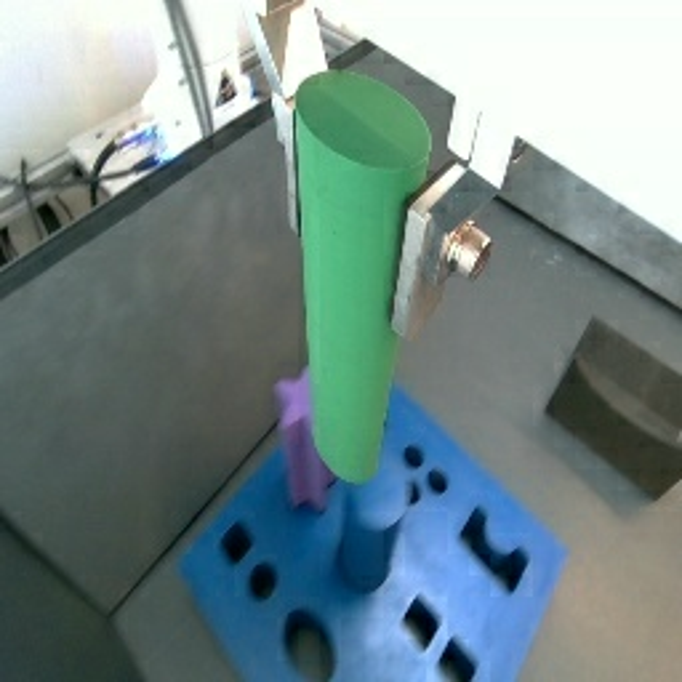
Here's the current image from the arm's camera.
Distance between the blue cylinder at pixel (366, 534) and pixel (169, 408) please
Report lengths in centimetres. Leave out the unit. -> 21.9
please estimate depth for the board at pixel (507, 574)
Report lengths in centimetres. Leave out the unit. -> 36.7
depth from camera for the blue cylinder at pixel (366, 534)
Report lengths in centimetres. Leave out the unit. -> 25.6
